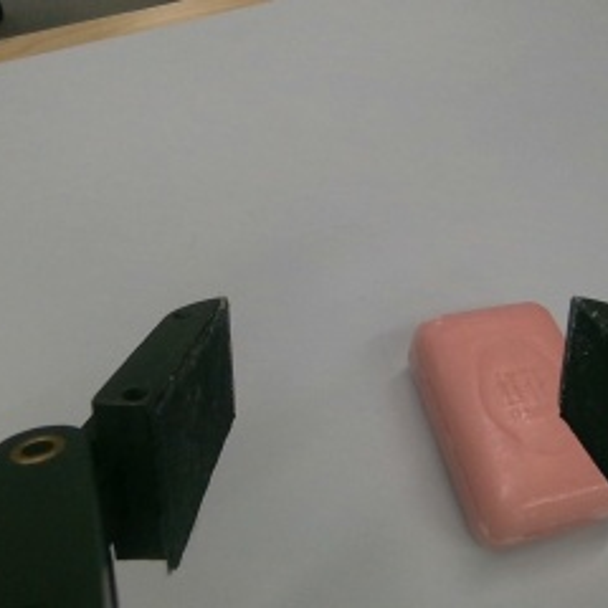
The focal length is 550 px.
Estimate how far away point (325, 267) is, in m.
0.247
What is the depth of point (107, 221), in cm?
25.5
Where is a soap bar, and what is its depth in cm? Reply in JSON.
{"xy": [510, 419], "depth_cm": 17.5}
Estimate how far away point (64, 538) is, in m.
0.053
